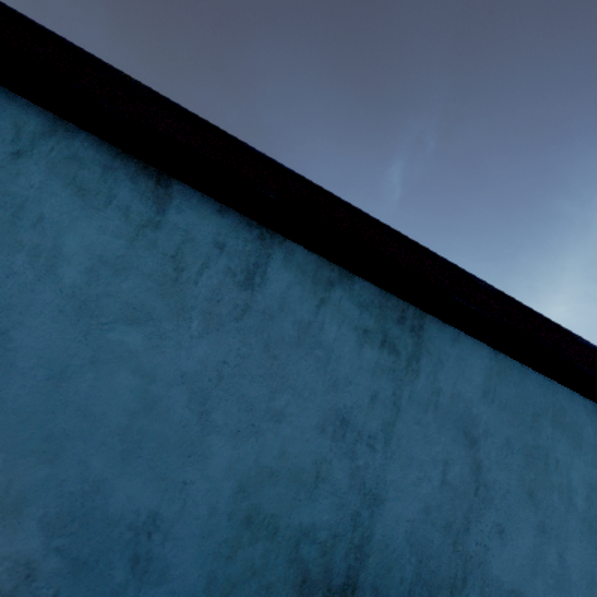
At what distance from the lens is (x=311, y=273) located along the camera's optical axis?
2.10 metres

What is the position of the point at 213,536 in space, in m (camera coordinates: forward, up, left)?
(1.59, -0.83, 0.30)

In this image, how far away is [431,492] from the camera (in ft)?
6.44

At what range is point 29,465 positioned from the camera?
146cm

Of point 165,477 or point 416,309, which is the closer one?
point 165,477

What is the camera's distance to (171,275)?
6.11ft

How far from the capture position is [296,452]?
180 cm

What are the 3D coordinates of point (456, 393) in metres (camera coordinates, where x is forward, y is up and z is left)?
(2.19, -0.45, -0.74)

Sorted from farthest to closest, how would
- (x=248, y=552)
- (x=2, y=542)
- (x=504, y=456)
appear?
(x=504, y=456), (x=248, y=552), (x=2, y=542)

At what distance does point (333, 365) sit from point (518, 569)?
48.6 inches

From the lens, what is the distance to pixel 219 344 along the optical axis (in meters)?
1.84

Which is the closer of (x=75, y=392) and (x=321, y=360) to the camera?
(x=75, y=392)

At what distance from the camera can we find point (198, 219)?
1.99m

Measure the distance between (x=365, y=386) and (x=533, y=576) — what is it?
3.80 feet

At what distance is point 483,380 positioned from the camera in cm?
227

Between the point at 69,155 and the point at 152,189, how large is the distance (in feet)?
1.02

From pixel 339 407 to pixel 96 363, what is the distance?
941 millimetres

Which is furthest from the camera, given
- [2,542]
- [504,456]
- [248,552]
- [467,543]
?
[504,456]

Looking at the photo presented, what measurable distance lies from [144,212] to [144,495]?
3.46ft

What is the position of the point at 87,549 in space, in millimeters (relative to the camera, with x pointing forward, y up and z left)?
(1439, -798, 667)

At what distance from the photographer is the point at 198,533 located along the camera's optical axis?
5.16ft

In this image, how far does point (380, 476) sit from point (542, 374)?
3.64 ft

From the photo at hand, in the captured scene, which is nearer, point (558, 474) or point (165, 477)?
point (165, 477)
